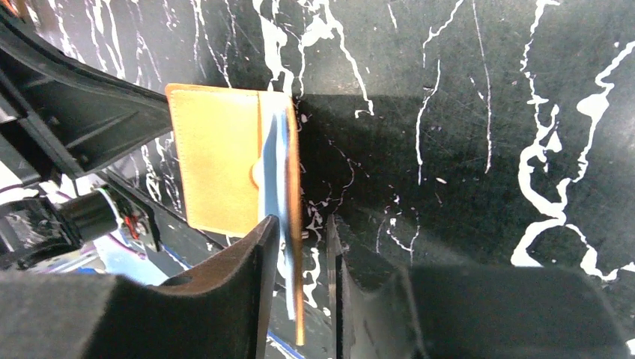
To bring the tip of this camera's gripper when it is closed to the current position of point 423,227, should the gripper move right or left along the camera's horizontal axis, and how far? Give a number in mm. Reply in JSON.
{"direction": "right", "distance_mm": 59}

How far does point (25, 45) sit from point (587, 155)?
25.9cm

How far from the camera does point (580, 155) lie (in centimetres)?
10.8

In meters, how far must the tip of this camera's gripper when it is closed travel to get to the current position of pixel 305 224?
0.065

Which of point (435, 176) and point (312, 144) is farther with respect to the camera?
point (312, 144)

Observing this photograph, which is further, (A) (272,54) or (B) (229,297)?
(A) (272,54)

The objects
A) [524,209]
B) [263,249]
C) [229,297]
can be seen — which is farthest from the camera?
[524,209]

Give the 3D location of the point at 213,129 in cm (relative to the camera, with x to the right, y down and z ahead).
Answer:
(-6.2, -3.2, 19.4)

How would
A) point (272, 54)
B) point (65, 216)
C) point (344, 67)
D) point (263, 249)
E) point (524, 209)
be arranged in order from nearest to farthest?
point (263, 249)
point (524, 209)
point (344, 67)
point (272, 54)
point (65, 216)

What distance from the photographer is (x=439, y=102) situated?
0.131 m

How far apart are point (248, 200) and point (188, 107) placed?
67 millimetres

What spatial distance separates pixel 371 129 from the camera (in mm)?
155

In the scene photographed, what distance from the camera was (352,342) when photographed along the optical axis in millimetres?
60

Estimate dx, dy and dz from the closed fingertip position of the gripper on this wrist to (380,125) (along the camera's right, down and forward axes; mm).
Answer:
(37, -44, 2)

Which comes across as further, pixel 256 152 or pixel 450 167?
pixel 256 152

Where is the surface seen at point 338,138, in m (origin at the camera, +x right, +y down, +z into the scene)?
(0.011, -0.023, 0.169)

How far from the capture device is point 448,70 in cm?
12.4

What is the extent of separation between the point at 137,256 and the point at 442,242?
510 mm

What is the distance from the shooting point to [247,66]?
192 millimetres

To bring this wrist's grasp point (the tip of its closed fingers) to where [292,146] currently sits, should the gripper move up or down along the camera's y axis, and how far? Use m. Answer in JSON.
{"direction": "up", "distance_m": 0.035}

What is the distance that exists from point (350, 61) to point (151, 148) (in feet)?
0.818

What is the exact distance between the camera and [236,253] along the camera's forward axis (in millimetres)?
94

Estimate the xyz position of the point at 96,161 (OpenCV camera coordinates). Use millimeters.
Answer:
(-146, -14, 213)

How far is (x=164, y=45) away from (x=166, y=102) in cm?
4.8

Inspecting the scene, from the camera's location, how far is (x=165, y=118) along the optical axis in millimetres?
224

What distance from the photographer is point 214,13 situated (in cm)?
19.2
